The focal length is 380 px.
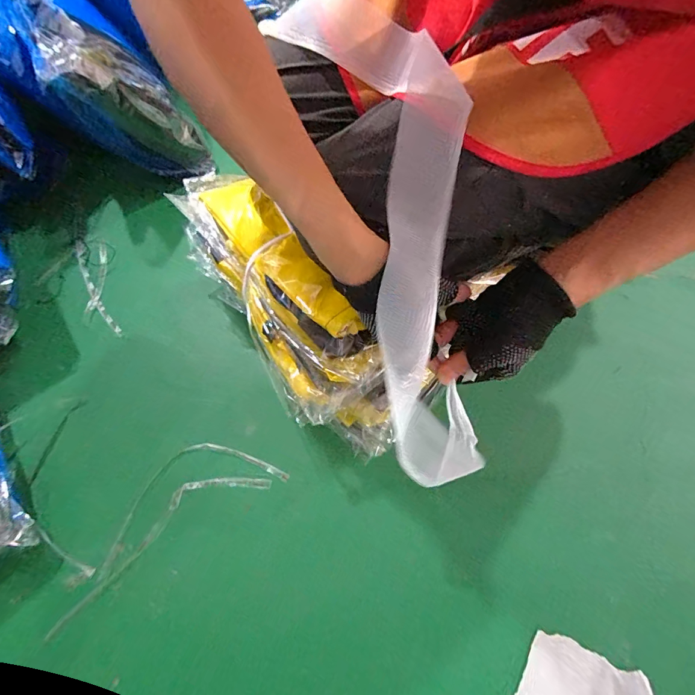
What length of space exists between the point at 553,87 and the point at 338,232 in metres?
0.168

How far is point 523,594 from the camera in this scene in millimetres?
403

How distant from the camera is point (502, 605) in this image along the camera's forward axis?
0.395m

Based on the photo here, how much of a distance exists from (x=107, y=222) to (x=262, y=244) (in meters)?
0.393

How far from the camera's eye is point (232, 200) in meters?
0.426

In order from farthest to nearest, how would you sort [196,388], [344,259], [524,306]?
1. [196,388]
2. [524,306]
3. [344,259]

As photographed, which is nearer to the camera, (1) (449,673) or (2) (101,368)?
(1) (449,673)

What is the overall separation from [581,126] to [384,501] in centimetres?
39.3

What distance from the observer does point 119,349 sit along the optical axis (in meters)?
0.533

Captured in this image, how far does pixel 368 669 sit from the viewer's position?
37.6cm

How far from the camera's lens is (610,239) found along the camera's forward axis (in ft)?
0.942

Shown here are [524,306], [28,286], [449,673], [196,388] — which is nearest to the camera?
[524,306]

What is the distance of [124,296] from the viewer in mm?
567

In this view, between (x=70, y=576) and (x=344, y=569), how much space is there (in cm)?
29.8

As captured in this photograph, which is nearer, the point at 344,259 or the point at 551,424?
the point at 344,259

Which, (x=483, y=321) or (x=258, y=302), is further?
(x=258, y=302)

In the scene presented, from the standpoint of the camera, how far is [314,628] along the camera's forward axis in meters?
0.388

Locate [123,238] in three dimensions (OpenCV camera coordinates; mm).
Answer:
(-357, -173, 610)

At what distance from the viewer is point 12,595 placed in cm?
41.1

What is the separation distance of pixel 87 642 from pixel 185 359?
31.6 centimetres

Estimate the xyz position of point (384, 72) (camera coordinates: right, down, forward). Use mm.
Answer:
(31, -230, 320)

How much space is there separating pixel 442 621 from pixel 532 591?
103 mm

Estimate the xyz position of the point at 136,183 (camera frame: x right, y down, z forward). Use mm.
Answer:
(-361, -279, 654)
